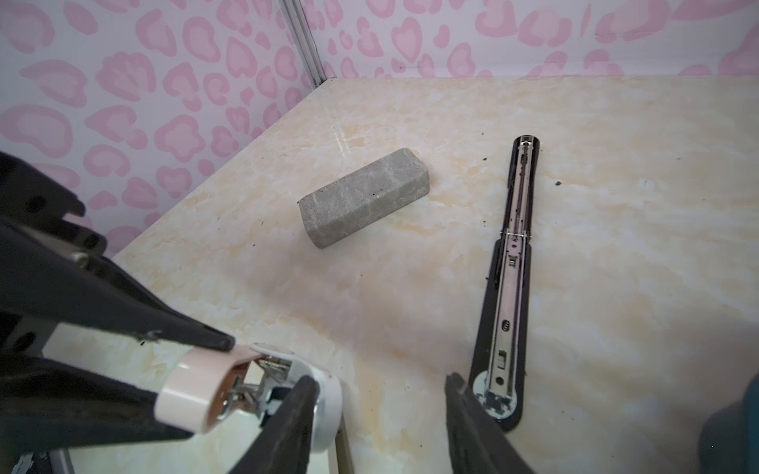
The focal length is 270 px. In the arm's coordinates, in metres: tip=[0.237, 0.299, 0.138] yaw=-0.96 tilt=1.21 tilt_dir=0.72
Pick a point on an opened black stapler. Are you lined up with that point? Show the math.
Opened black stapler: at (508, 295)
Spot straight below the gripper: (425, 439)
Offset right in the picture ≈ 0.080 m
Offset up in the picture ≈ 0.081 m
Picture right, in the arm's axes = (cos(yaw), sin(yaw)) = (cos(-0.96), sin(-0.96)) = (0.574, -0.819)
Picture up, in the arm's axes = (-sin(yaw), cos(yaw)) = (0.819, 0.574)
Move = offset right × picture right + offset up × picture up = 0.080 × (0.574, -0.819) + 0.081 × (0.819, 0.574) = (0.112, -0.019) m
Goal = tip + move = (0.237, 0.299) + (0.112, -0.019) = (0.349, 0.280) m
Distance to move = √(0.112² + (-0.019)²) = 0.114 m
Lined up (within 0.02 m)? 0.114 ≥ 0.02, so no
